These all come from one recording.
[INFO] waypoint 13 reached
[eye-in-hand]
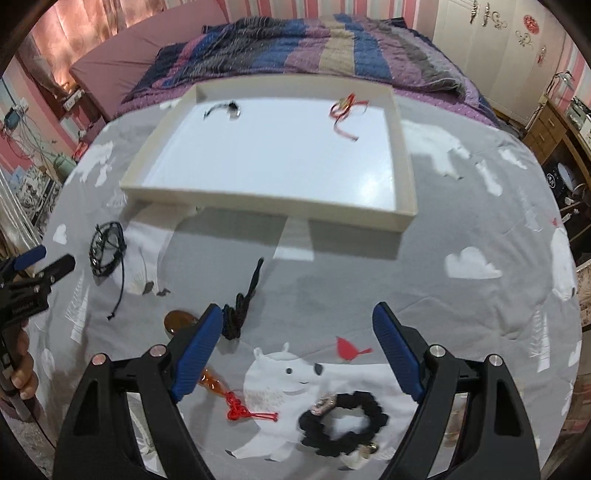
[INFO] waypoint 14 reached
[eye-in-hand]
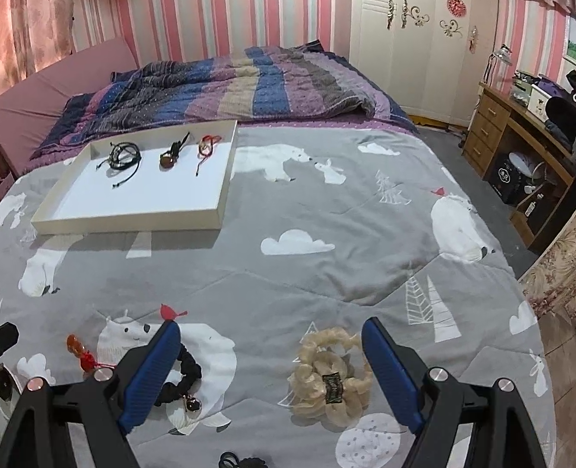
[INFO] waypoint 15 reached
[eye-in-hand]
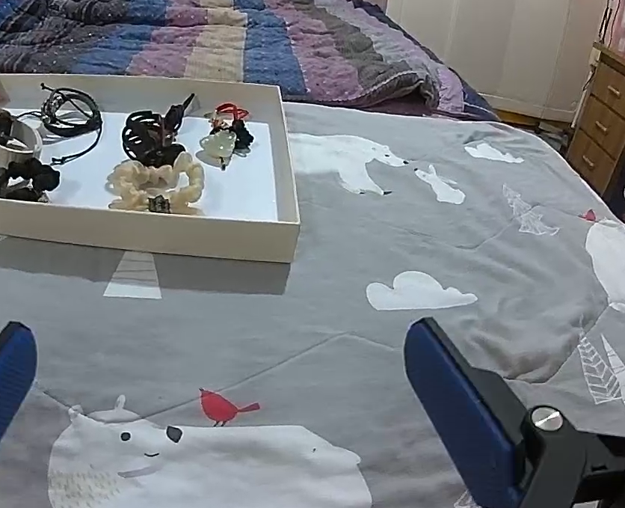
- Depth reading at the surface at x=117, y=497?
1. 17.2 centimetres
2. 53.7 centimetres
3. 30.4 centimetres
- 1
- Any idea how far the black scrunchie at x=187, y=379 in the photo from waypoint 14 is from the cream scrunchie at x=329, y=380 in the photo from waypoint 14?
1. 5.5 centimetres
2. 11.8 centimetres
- 2
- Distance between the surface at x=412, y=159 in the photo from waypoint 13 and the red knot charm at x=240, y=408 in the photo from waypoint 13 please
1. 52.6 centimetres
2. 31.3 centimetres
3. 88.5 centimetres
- 2
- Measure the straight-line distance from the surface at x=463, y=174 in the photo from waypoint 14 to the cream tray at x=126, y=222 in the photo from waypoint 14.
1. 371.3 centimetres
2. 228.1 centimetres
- 2
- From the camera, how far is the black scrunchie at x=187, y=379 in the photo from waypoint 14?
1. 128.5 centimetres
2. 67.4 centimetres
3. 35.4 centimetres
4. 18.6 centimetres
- 4
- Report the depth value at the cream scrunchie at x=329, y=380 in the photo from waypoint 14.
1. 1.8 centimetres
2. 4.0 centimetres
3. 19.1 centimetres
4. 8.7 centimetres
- 3
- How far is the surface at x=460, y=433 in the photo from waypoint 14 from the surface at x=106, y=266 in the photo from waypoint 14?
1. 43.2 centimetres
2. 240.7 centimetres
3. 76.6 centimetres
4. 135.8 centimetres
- 1
